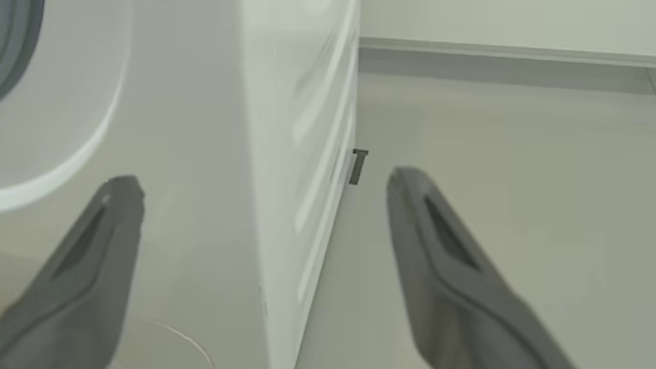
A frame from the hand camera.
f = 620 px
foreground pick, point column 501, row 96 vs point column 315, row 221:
point column 315, row 221
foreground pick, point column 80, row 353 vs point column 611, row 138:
point column 80, row 353
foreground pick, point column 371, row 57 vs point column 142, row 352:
point column 142, row 352
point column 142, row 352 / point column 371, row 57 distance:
75.7 cm
